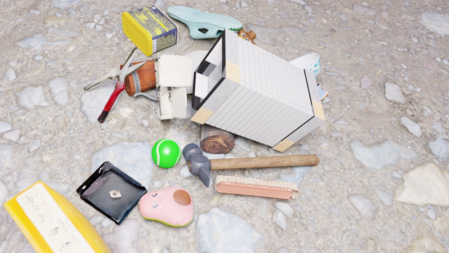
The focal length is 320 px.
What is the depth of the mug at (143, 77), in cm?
82.0
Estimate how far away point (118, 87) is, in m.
0.762
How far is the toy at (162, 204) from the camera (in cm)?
64.5
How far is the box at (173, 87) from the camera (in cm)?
72.1
